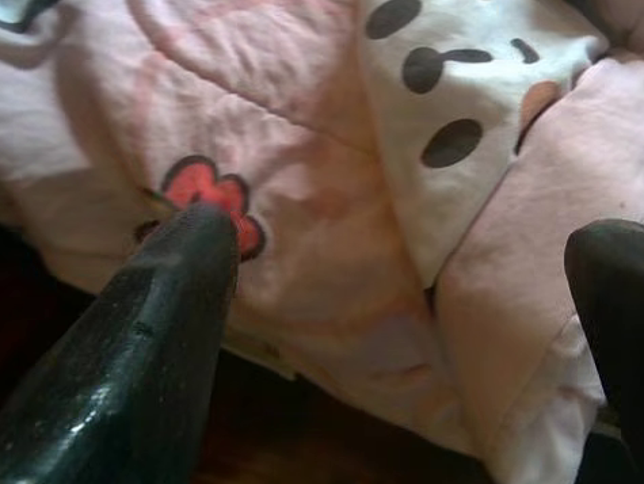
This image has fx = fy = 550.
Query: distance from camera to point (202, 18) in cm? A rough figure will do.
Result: 29
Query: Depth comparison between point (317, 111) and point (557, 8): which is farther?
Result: point (317, 111)
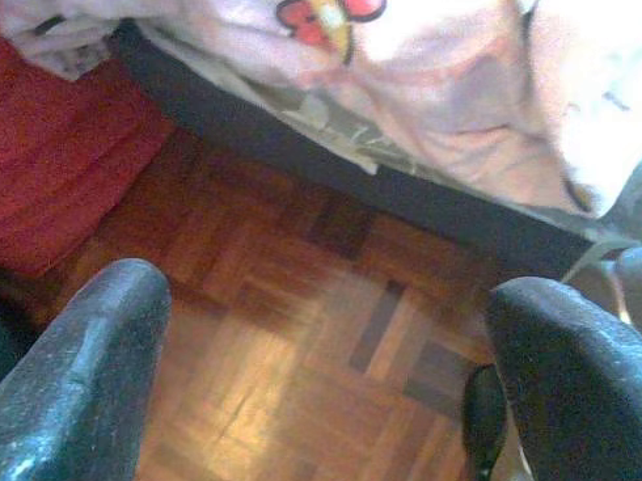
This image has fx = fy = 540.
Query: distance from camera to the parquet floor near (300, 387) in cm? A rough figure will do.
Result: 67
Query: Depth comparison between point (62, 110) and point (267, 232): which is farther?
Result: point (267, 232)
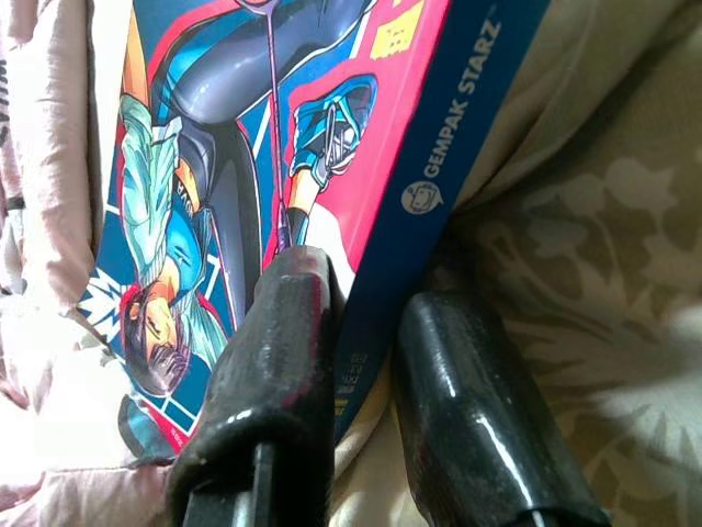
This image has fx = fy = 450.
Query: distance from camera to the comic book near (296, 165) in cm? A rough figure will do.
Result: 11
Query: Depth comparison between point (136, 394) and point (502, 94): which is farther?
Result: point (136, 394)
